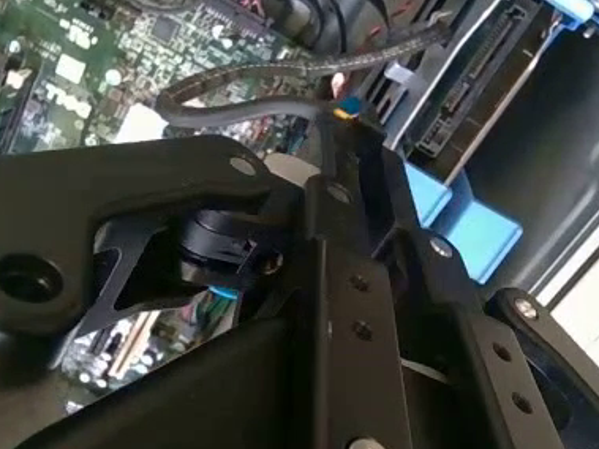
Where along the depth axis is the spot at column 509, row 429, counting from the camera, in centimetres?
8.0 cm
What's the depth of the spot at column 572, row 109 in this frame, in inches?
10.1 in
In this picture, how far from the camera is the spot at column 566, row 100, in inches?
10.4 in
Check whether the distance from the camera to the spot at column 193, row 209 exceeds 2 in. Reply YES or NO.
YES
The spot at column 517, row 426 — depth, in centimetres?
8.1 cm
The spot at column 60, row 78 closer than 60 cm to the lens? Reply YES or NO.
YES
